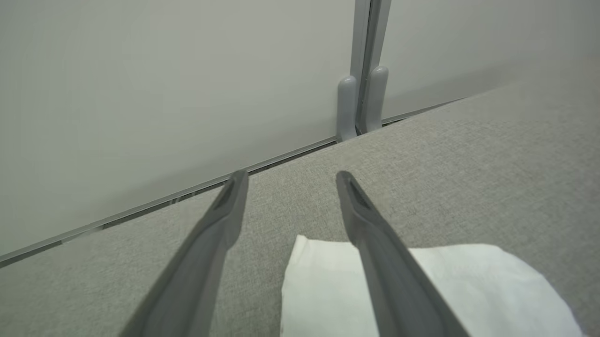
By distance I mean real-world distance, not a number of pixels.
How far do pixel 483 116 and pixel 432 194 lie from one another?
0.114 metres

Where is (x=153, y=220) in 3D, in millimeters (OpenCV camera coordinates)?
(-124, 49, 191)

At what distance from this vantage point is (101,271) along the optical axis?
0.163 metres

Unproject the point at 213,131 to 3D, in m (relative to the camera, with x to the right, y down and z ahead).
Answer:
(-0.164, -0.059, 0.430)

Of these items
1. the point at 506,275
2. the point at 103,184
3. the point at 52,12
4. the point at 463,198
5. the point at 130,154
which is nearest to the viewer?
the point at 506,275

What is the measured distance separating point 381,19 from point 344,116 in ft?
0.622

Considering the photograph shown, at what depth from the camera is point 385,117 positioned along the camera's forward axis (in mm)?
538

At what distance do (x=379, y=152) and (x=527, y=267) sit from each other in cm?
11.8

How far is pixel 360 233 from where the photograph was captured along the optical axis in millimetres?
78

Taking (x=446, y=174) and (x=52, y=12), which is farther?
(x=52, y=12)

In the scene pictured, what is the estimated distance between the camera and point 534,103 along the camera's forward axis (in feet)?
0.681

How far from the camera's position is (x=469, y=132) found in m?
0.195

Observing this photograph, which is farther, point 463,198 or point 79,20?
point 79,20

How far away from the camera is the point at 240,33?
1.043ft

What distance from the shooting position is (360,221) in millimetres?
78

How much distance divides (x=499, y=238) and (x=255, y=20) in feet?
1.152

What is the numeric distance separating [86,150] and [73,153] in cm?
2.1

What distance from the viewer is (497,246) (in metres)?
0.129

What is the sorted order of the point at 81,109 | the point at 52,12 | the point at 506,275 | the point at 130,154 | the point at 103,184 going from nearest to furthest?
the point at 506,275
the point at 52,12
the point at 81,109
the point at 130,154
the point at 103,184

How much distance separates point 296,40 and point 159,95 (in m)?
0.229

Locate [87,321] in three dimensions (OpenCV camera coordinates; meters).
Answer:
(-0.138, 0.104, 0.139)

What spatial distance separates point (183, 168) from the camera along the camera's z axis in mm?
479

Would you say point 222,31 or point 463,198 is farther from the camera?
point 222,31
